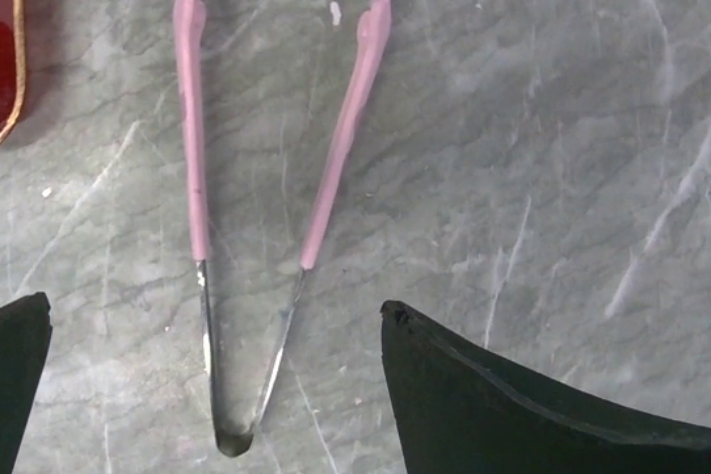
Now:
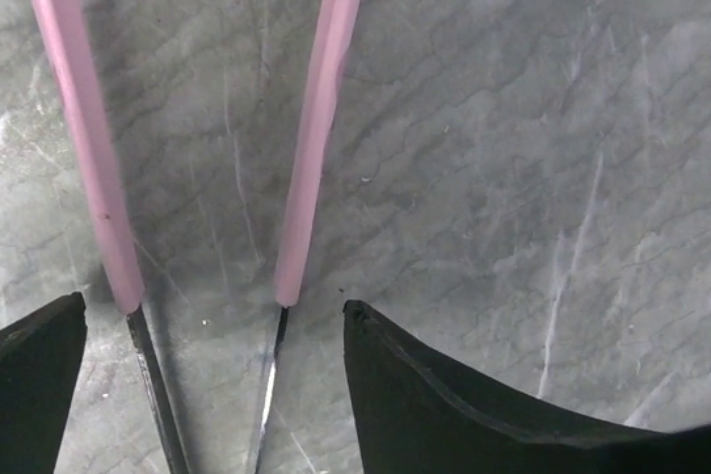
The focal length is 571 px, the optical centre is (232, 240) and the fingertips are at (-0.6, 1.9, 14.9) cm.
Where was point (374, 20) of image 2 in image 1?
[384, 91]
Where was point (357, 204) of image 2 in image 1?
[361, 211]
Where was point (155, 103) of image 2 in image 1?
[236, 126]
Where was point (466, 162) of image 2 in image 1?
[438, 191]
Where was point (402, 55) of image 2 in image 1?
[400, 115]
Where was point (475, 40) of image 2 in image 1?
[449, 111]
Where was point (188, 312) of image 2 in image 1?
[235, 272]
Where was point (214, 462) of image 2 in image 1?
[236, 392]
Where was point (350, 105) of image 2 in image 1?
[363, 144]
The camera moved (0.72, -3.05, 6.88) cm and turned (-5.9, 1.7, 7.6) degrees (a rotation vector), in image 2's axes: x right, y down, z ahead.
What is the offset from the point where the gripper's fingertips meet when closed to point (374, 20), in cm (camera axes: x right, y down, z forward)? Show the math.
Same point in image 1: (384, 91)
Lens distortion: small
Corrected for the turn = (384, 91) rotated by (5.9, -1.7, -7.6) degrees = (345, 9)
Disparity in x = 345 - 374 = -29 px
Pixels from centre = 345 - 232 = 113 px
Depth = (focal length × move right - pixels from centre × move ahead) / disparity = (571 × 0.72 - 113 × 6.88) / (-29) = (411.12 - 777.44) / (-29) = -366.32 / (-29) = 12.6 cm
Right of the camera = (x - centre x) × depth / focal length = (374 - 232) × 12.6 / 571 = 3.1 cm
Down from the camera = (y - centre y) × depth / focal length = (20 - 240) × 12.6 / 571 = -4.9 cm
Offset = (right, down, depth) - fingertips = (3.1, -4.9, 12.6) - (-0.6, 1.9, 14.9) = (3.7, -6.8, -2.3) cm
If I closed now, would that point be between the fingertips? no
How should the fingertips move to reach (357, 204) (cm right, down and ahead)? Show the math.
Same point in image 1: (361, 211)
Lens distortion: small
Corrected for the turn = (361, 211) rotated by (5.9, -1.7, -7.6) degrees = (336, 136)
Disparity in y = 136 - 204 = -68 px
Pixels from centre = 136 - 240 = -104 px
Depth = (focal length × move down - pixels from centre × move ahead) / disparity = (571 × (-3.05) - (-104) × 6.88) / (-68) = (-1741.55 - (-715.52)) / (-68) = -1026.03 / (-68) = 15.1 cm
Right of the camera = (x - centre x) × depth / focal length = (357 - 232) × 15.1 / 571 = 3.3 cm
Down from the camera = (y - centre y) × depth / focal length = (204 - 240) × 15.1 / 571 = -1.0 cm
Offset = (right, down, depth) - fingertips = (3.3, -1.0, 15.1) - (-0.6, 1.9, 14.9) = (3.9, -2.9, 0.2) cm
If I closed now, would that point be between the fingertips? no
